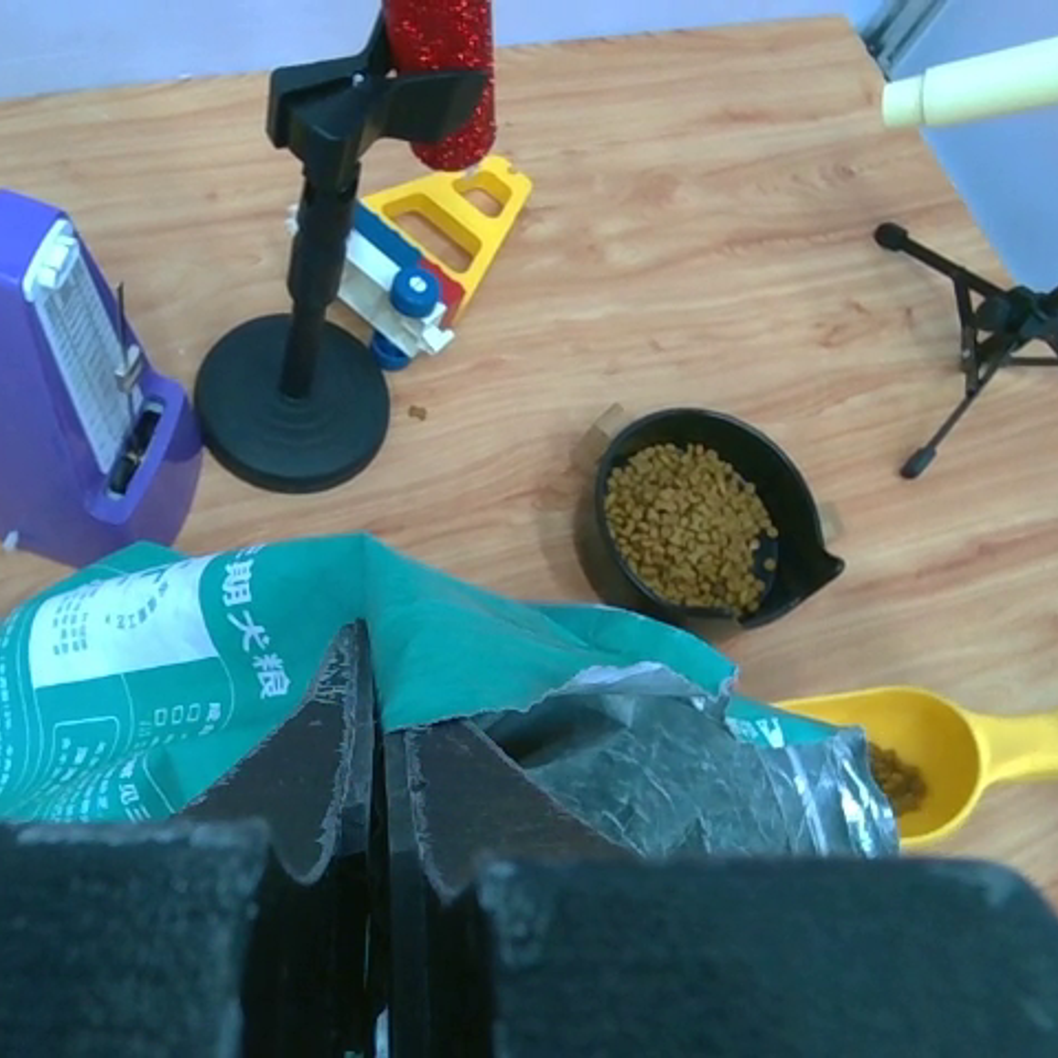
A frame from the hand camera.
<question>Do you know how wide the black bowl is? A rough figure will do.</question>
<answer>0.13 m</answer>
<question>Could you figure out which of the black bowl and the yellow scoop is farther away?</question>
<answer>The black bowl</answer>
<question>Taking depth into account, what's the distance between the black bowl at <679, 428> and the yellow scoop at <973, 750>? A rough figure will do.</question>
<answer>0.24 m</answer>
